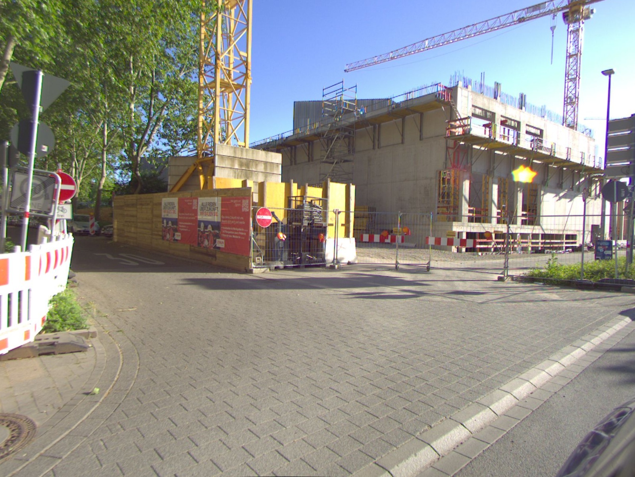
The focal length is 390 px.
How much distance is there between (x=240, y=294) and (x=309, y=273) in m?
4.02

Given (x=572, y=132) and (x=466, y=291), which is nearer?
(x=466, y=291)

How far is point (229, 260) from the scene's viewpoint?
12539 millimetres

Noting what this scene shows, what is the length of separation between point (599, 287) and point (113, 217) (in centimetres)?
2190

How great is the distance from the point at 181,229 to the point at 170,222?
114 cm

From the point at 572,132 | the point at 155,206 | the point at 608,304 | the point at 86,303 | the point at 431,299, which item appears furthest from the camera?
the point at 572,132

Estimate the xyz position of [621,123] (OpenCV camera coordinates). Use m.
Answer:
(11.51, -4.22, 15.90)

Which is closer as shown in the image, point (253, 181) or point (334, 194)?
point (334, 194)

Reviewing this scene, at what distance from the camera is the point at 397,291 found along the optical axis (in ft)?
30.3

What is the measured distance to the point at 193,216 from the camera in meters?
14.4

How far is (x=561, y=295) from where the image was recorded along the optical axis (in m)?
9.87

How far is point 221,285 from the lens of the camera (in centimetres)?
878

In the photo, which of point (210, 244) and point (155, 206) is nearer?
point (210, 244)

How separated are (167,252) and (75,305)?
34.0 ft

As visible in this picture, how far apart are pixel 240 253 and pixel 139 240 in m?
9.12

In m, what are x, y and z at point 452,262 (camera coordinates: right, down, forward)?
(6.26, 1.06, 18.93)

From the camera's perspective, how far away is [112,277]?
8.99 m

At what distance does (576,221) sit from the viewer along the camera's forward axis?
40954 mm

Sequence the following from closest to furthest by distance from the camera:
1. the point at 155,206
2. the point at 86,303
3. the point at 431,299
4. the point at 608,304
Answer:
the point at 86,303 → the point at 431,299 → the point at 608,304 → the point at 155,206

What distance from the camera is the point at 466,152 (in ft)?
93.7

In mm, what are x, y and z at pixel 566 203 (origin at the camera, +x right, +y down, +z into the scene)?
(23460, -3233, 39283)

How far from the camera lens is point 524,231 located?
3595 cm

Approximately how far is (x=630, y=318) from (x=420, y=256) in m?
12.5
